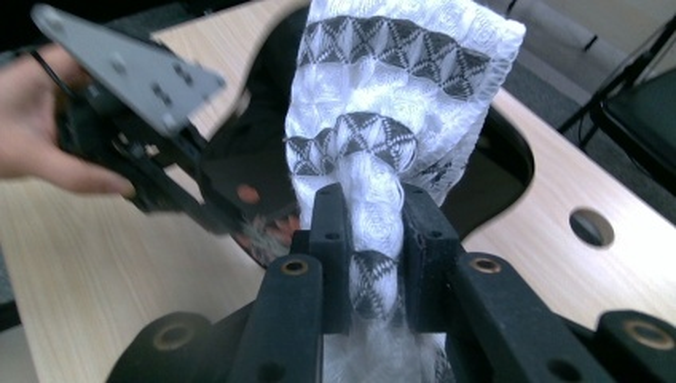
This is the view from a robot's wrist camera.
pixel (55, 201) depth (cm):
35.6
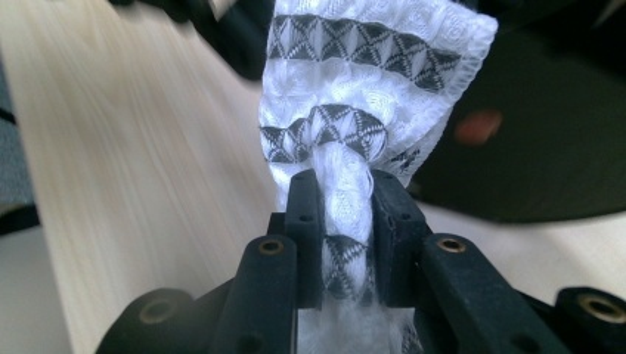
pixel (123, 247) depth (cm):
20.9
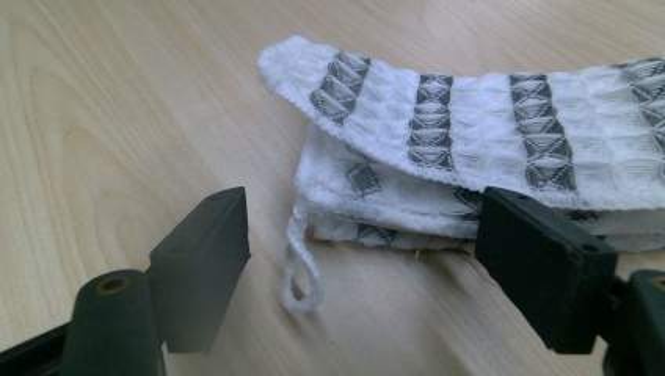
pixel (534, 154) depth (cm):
10.6
